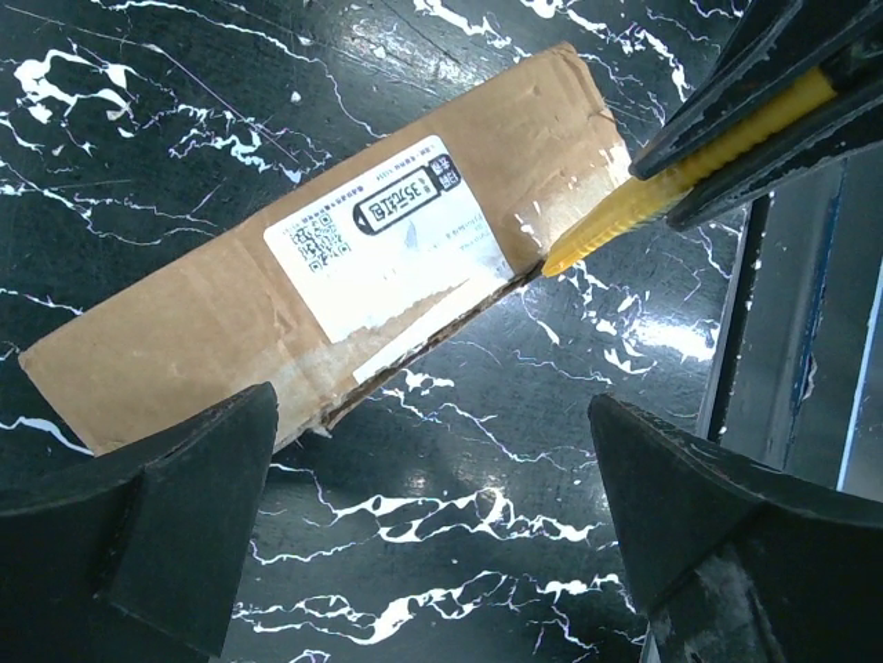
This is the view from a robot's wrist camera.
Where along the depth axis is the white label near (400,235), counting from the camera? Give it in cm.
approx. 19.8 centimeters
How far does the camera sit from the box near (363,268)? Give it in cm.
approx. 19.4 centimeters
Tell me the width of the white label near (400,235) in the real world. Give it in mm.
approx. 49 millimeters
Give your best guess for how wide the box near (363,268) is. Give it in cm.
approx. 7.3 centimeters
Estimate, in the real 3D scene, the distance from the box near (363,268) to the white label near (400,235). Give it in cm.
approx. 1.9 centimeters
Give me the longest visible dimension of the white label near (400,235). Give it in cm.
approx. 7.5 centimeters
